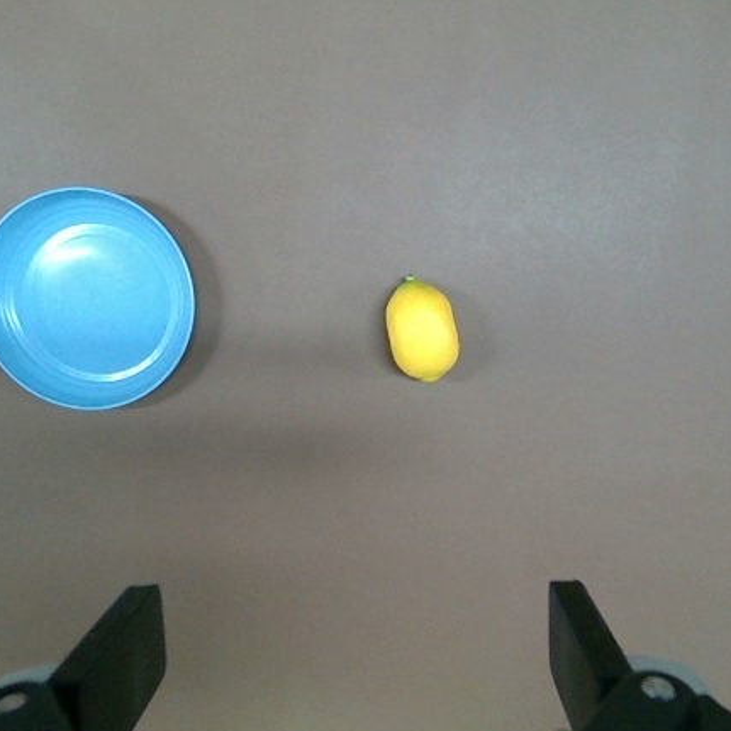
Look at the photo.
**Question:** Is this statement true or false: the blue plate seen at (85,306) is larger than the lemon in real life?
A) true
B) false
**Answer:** A)

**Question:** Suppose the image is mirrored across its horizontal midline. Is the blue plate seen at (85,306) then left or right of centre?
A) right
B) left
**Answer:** B)

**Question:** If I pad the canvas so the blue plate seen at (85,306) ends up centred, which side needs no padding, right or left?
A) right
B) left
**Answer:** A)

